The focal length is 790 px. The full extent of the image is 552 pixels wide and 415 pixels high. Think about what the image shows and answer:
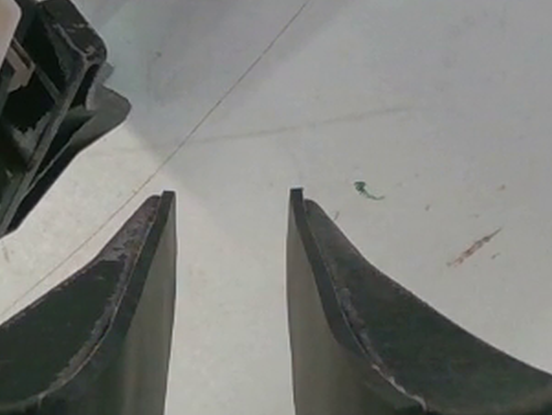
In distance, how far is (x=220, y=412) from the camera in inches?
13.28

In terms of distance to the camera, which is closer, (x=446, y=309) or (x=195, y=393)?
(x=446, y=309)

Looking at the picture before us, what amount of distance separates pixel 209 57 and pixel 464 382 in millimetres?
269

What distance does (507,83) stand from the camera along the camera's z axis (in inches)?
12.01

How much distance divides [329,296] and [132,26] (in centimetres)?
25.9

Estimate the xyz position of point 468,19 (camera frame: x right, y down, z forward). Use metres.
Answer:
(0.075, -0.073, 0.306)

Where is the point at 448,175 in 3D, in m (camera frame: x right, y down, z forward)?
(0.067, -0.013, 0.312)

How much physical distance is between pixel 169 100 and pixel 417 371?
26.9 cm

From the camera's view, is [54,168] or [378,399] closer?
[378,399]

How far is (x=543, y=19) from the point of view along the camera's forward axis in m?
0.301

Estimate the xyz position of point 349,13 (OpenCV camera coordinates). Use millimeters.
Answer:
(29, -78, 313)

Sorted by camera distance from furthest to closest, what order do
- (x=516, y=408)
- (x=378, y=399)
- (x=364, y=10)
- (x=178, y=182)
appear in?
1. (x=178, y=182)
2. (x=364, y=10)
3. (x=378, y=399)
4. (x=516, y=408)

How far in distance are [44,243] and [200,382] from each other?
3.56 inches

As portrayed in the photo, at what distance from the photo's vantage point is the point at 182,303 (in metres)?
0.337

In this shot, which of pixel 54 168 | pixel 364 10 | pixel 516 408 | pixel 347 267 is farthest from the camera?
pixel 364 10

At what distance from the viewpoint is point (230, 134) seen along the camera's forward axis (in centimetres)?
32.7

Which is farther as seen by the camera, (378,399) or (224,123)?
(224,123)

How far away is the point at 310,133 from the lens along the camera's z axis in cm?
32.1

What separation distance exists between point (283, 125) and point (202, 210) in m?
0.049

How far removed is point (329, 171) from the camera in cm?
32.0

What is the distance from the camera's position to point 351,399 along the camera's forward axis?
0.071 m

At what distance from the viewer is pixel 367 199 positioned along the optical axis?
0.319 metres
